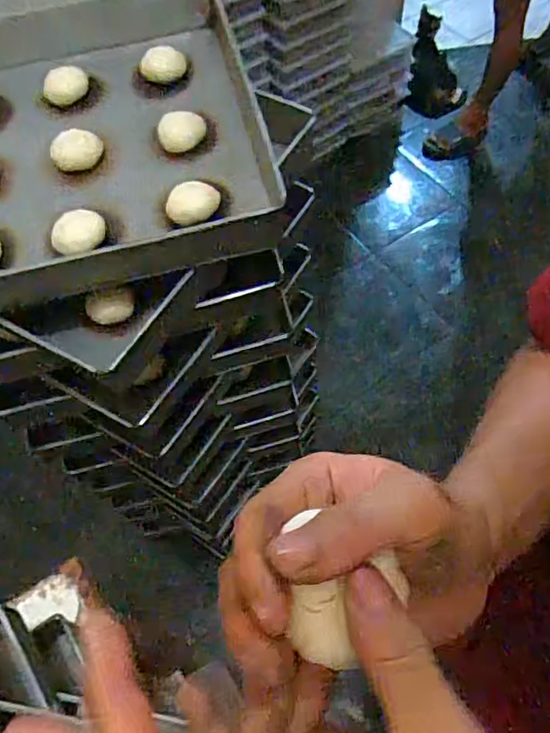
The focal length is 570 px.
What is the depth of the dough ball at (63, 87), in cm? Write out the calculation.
Edge pixels: (42, 87), (90, 87)
Actual span: about 6.0 cm
Span in pixels = 90 - 42 = 48 px
Depth = focal length * actual span / span in pixels = 570 * 6.0 / 48 = 71.2 cm
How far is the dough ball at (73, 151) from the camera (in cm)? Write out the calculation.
Edge pixels: (49, 151), (104, 151)
Actual span: about 6.4 cm
Span in pixels = 104 - 49 = 55 px
Depth = focal length * actual span / span in pixels = 570 * 6.4 / 55 = 66.3 cm
